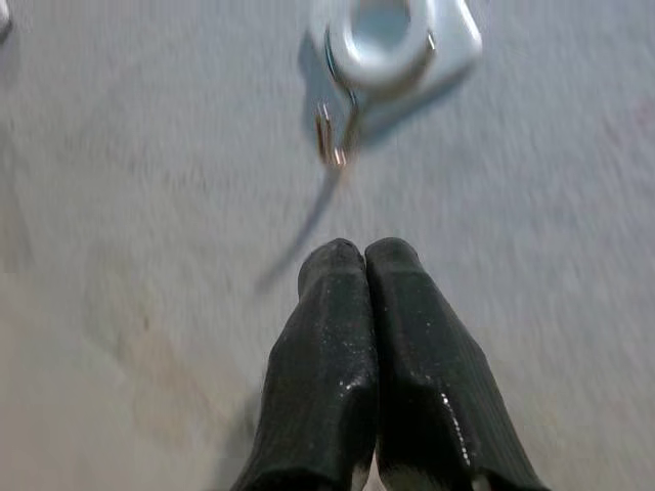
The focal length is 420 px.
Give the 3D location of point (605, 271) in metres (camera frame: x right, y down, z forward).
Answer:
(0.068, 0.008, 0.098)

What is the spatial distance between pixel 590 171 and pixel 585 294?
3.0cm

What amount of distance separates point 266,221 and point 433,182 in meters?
0.063

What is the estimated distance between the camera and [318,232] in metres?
0.139

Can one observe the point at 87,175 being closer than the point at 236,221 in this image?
No

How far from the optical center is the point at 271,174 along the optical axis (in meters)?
0.147

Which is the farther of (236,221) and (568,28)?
(236,221)

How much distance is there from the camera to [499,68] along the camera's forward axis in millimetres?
105

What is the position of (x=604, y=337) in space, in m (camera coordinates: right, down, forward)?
(0.069, 0.025, 0.100)

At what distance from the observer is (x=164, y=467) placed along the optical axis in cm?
19.8

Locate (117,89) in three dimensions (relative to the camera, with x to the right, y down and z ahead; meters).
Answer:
(-0.094, -0.067, 0.184)

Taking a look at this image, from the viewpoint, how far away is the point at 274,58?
0.140 m

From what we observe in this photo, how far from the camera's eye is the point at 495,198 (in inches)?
4.29

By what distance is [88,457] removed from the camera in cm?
23.2

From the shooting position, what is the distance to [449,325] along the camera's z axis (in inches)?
2.63

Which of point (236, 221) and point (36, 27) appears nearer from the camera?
point (236, 221)

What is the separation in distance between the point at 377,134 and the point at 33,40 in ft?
0.662

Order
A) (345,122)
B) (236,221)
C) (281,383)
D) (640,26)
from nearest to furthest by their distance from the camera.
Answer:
1. (281,383)
2. (640,26)
3. (345,122)
4. (236,221)

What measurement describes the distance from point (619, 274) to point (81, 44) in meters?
0.232

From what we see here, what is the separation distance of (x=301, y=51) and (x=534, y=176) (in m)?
0.082

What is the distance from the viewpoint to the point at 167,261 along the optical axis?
7.11 inches

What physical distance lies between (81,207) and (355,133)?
0.518 ft

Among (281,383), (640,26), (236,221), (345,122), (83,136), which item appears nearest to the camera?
(281,383)
